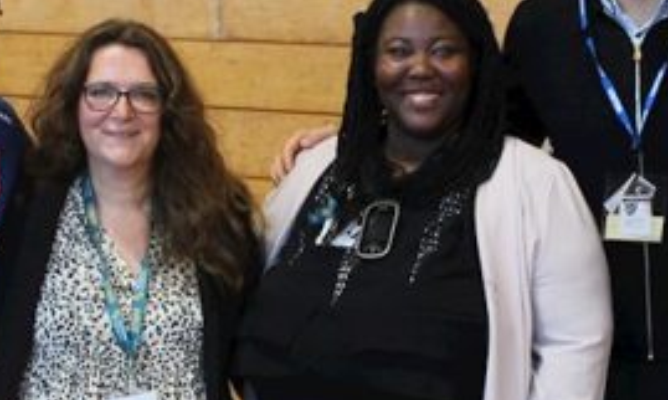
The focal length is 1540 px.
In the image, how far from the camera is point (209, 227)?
237cm

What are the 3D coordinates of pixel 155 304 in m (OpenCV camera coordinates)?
(-0.27, 0.16, 2.33)

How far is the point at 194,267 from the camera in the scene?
93.2 inches

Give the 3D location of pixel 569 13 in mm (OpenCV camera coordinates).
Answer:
(383, -302, 2526)

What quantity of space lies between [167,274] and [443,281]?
436mm

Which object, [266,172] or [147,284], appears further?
[266,172]

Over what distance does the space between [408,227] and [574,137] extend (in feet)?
1.20

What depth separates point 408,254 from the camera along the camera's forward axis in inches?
87.9

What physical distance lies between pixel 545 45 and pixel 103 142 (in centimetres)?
74

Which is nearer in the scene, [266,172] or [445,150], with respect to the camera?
[445,150]

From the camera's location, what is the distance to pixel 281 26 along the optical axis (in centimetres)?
329

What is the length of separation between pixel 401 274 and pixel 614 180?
42 centimetres

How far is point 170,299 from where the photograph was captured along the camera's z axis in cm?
234

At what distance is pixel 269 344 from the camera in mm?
2271

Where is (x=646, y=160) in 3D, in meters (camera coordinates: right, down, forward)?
(0.49, -0.06, 2.41)

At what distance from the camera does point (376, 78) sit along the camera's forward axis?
2322mm

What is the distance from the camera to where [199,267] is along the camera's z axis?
7.73 feet

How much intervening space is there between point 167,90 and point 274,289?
354mm

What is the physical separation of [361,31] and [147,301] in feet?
1.71

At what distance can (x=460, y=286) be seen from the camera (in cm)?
220

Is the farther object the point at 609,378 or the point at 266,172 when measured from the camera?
the point at 266,172
